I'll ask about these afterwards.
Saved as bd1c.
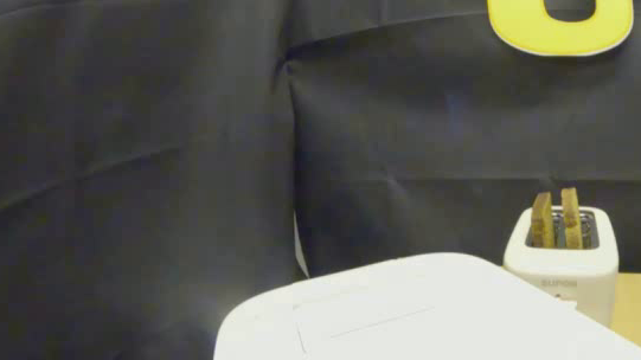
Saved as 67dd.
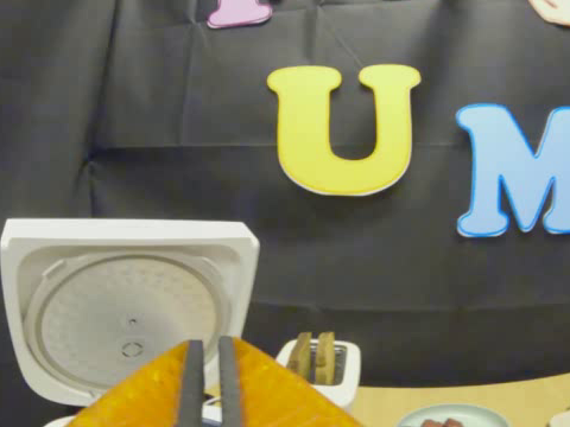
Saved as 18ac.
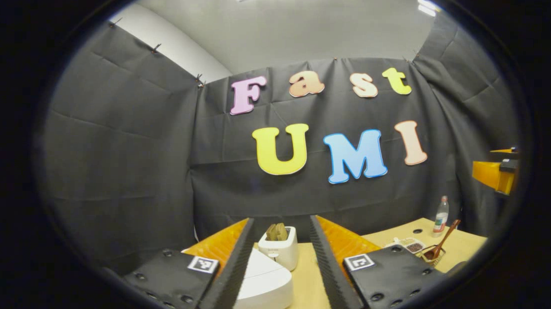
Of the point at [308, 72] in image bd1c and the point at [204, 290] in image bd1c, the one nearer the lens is the point at [204, 290] in image bd1c.
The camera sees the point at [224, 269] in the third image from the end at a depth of 891 mm.
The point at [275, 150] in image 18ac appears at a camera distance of 965 mm.
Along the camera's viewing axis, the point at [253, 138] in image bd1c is 960 mm out.
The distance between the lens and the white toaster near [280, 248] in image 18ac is 487 mm.
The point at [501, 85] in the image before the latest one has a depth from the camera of 717 mm.
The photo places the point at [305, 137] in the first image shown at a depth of 1008 mm.
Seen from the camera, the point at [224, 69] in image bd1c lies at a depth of 890 mm.
